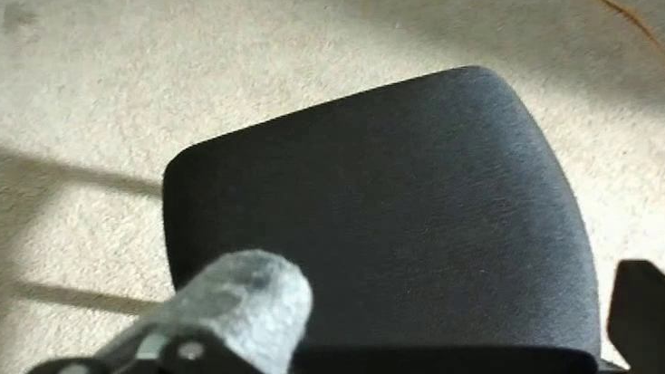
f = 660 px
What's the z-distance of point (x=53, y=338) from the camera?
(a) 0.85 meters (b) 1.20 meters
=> b
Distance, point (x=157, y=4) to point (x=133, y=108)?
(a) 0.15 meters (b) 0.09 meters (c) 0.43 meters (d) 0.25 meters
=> c
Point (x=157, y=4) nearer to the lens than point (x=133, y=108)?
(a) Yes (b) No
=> b
